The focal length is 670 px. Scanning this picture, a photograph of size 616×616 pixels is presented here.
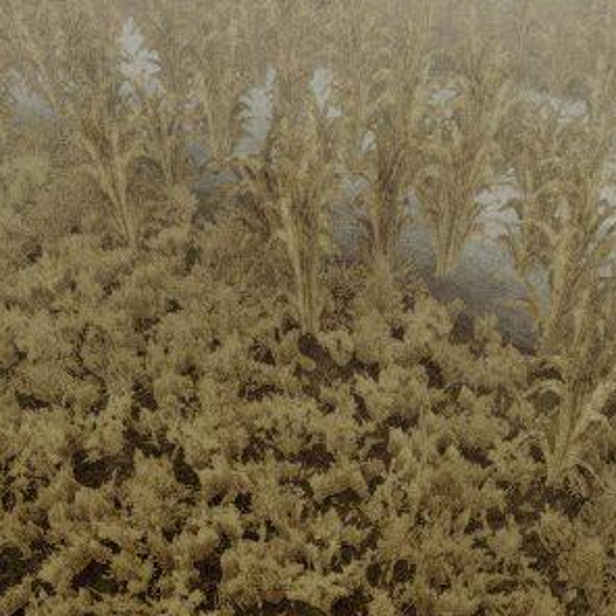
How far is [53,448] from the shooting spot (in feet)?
18.2

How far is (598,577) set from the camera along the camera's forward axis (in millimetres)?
4462

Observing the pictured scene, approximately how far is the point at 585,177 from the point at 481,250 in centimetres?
262

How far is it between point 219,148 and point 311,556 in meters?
6.16

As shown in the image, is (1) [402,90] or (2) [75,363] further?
(1) [402,90]

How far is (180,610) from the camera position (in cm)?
438

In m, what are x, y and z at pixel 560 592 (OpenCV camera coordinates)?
(1.86, 2.09, 4.78)

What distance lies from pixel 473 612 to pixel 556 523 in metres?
0.95

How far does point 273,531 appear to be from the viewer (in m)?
5.28

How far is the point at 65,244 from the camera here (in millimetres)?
7742

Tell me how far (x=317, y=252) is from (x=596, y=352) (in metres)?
2.82

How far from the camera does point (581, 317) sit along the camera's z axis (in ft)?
19.0

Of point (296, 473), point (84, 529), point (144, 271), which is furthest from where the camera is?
point (144, 271)

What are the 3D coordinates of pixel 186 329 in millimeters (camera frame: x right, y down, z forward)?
(-1137, 216, 6332)

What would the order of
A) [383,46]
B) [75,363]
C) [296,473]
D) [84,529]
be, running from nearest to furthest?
[84,529] → [296,473] → [75,363] → [383,46]

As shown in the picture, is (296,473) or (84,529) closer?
(84,529)

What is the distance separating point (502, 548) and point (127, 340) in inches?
158

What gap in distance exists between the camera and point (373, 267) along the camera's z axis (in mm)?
6626

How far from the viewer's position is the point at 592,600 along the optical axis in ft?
15.4

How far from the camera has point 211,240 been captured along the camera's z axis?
7390 millimetres

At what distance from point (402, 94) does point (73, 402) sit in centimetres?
512

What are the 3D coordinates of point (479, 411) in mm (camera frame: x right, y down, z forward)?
(1551, 933, 5912)

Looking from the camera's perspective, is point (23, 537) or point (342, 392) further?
point (342, 392)
